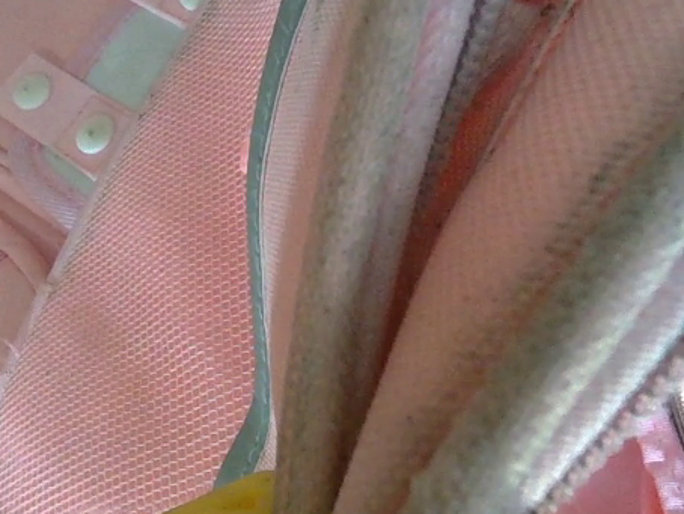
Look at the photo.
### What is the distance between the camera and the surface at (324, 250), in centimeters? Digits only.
6.3

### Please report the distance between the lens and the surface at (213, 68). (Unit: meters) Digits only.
0.193

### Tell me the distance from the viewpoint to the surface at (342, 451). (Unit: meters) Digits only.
0.062

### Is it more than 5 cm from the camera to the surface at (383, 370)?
yes

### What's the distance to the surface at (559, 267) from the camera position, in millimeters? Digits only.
53

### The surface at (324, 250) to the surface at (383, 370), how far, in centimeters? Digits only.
1.4

